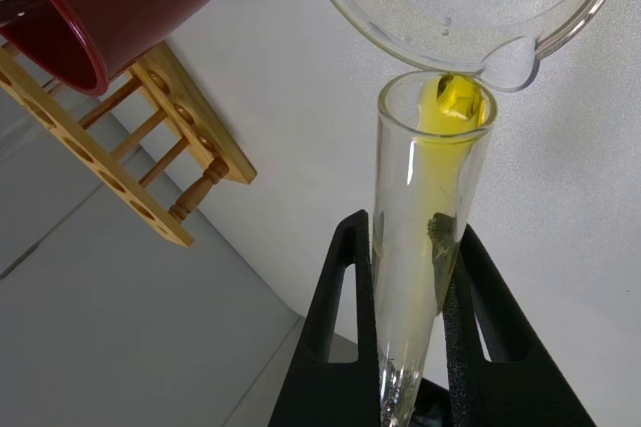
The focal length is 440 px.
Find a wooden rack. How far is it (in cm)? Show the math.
Location: (161, 80)
Edge pixels: (68, 148), (166, 44)
Size in pixels = sqrt((166 - 68)**2 + (148 - 44)**2) = 143 px
Actual size ~ 9.3 cm
Distance = focal length * actual size / size in pixels = 440 * 9.3 / 143 = 28.6 cm
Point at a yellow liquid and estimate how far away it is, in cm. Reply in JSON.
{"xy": [418, 286], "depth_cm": 11.1}
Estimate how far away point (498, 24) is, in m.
0.13
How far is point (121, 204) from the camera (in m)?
0.52
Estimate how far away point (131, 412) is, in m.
0.60
